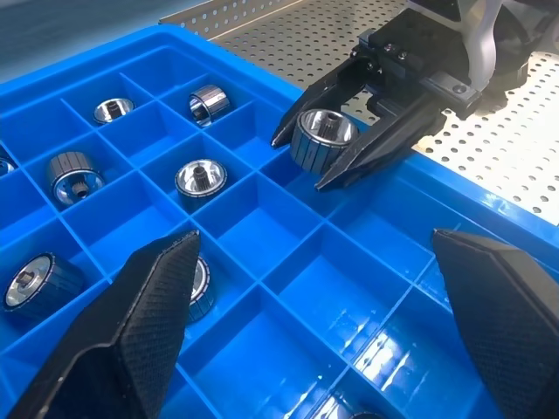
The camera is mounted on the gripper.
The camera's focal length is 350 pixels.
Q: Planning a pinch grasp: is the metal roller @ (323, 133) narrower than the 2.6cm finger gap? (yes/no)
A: No
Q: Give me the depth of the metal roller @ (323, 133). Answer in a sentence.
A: That's 19.2cm.
